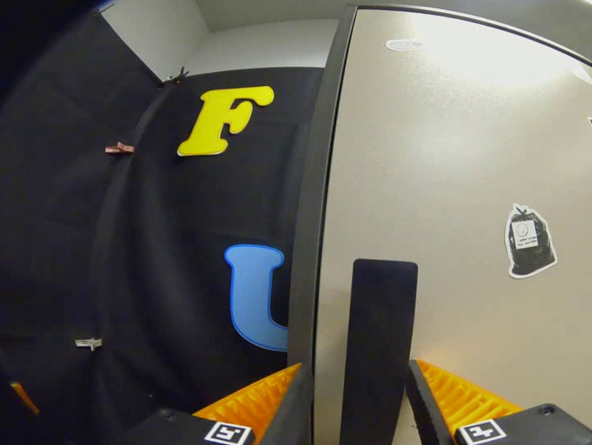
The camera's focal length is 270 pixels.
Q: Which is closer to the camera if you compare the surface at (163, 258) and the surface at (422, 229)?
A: The surface at (422, 229).
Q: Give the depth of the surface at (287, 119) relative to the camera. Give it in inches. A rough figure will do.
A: 27 inches.
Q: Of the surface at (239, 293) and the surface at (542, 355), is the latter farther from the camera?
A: No.
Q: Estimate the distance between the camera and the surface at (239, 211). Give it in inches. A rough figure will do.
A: 24 inches.
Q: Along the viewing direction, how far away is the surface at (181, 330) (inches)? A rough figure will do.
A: 22 inches.
